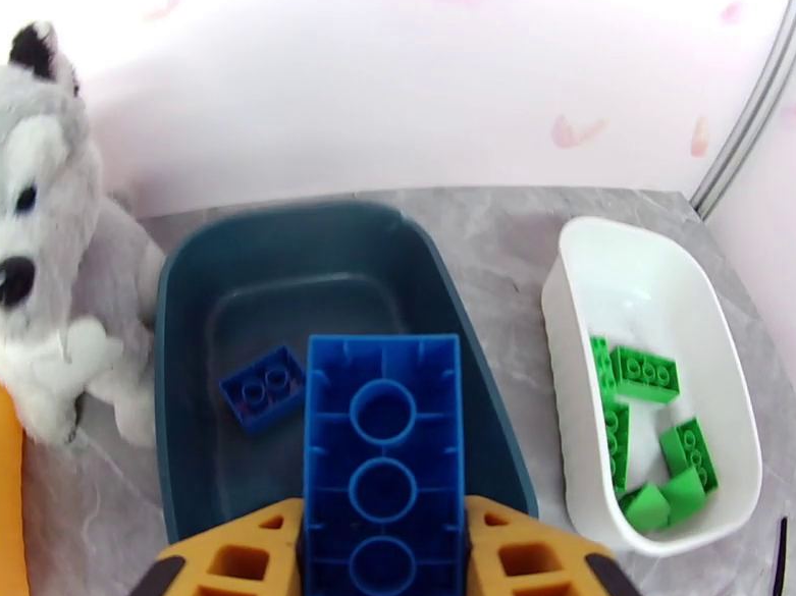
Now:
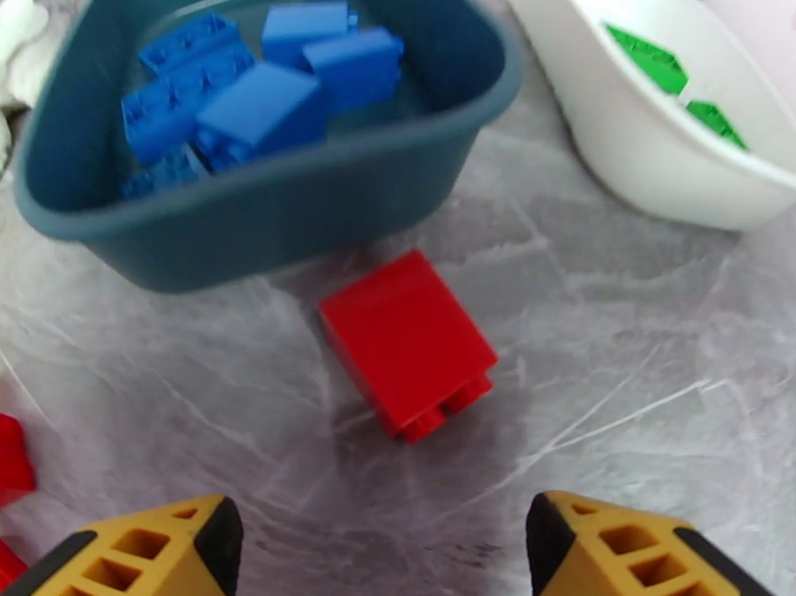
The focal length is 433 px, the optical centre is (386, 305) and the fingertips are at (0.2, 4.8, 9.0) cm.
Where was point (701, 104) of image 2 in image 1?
[682, 425]
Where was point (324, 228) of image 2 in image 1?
out of view
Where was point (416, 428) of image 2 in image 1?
out of view
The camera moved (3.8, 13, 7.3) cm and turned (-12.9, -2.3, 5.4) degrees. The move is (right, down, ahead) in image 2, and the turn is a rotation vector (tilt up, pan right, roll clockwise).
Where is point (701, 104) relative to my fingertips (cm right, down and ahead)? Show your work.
Same point in image 1: (682, 425)
Lens distortion: too large to triangulate
Estimated depth ≈ 17.5 cm
Right of the camera ≈ 18.7 cm
Down from the camera ≈ -11.9 cm
From the fingertips = (right, down, depth) − fingertips = (18.7, -11.9, 17.5) − (0.2, 4.8, 9.0) = (18.5, -16.7, 8.5) cm
Would closing now pinch that exact spot? no
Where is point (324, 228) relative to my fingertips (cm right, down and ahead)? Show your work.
Same point in image 1: out of view, so can't triangulate
Estimated depth ≈ 12.0 cm
Right of the camera = (x − centre x) × depth / focal length = (324 − 386) × 12.0 / 433 = -1.7 cm
Down from the camera = (y − centre y) × depth / focal length = (228 − 305) × 12.0 / 433 = -2.1 cm
From the fingertips = (right, down, depth) − fingertips = (-1.7, -2.1, 12.0) − (0.2, 4.8, 9.0) = (-1.9, -6.9, 3.0) cm
Would closing now pinch that exact spot? no
